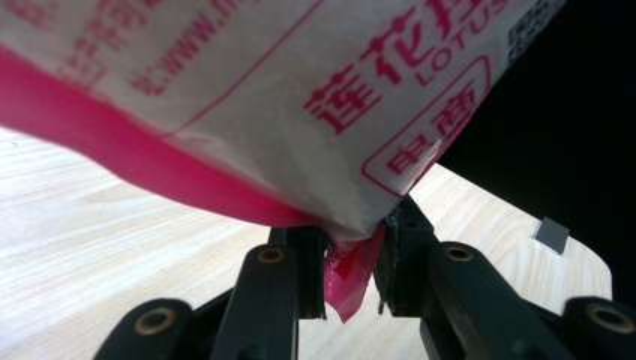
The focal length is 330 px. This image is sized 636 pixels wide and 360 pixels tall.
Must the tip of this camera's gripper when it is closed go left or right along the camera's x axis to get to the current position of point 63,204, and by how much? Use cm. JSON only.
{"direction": "left", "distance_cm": 14.0}

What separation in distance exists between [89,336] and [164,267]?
0.038 m

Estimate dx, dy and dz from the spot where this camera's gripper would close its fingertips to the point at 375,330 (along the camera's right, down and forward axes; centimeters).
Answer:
(1.7, 6.3, 3.9)

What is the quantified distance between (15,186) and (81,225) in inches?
1.79

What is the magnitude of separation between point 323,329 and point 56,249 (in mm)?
125

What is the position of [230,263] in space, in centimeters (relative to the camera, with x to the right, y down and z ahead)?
(-4.4, 4.1, 16.3)

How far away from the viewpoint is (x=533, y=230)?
0.856 feet

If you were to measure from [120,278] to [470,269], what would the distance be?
5.57 inches

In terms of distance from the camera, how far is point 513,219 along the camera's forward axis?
268 mm

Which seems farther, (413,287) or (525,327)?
(413,287)

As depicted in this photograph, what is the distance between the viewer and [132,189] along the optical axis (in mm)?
186

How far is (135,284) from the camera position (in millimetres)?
141

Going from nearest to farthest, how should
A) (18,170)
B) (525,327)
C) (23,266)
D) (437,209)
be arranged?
(525,327), (23,266), (18,170), (437,209)

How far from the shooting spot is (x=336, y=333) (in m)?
0.146

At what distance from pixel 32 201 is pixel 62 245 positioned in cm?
3.7

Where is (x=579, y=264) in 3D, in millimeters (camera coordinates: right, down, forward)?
(192, 62, 237)

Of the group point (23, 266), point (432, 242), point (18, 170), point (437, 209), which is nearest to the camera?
point (432, 242)

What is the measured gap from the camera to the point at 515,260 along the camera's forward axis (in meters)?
0.224

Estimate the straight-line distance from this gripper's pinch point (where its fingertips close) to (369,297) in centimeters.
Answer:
7.7

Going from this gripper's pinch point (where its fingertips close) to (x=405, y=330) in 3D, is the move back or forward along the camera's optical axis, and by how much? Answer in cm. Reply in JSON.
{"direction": "forward", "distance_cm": 4.3}

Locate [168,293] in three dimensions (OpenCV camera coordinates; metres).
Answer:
(-0.065, 0.049, 0.141)

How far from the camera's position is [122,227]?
163 millimetres

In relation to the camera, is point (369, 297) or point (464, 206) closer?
point (369, 297)

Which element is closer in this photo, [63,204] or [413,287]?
[413,287]

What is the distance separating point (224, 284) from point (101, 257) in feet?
0.186

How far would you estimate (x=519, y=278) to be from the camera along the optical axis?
209mm

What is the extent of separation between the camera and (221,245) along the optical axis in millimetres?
171
